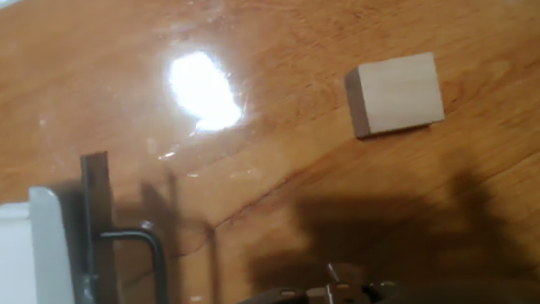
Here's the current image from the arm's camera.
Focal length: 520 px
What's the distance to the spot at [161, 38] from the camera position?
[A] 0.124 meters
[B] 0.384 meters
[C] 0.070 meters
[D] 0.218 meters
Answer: B
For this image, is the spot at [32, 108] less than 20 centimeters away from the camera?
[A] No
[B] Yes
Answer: A
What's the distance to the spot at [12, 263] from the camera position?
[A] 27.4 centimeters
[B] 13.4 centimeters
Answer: A
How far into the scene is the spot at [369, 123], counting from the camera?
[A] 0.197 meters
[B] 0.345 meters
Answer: B
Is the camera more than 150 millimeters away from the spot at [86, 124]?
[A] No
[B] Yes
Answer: B
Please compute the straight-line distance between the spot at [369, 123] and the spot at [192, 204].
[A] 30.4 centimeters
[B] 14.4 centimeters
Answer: B
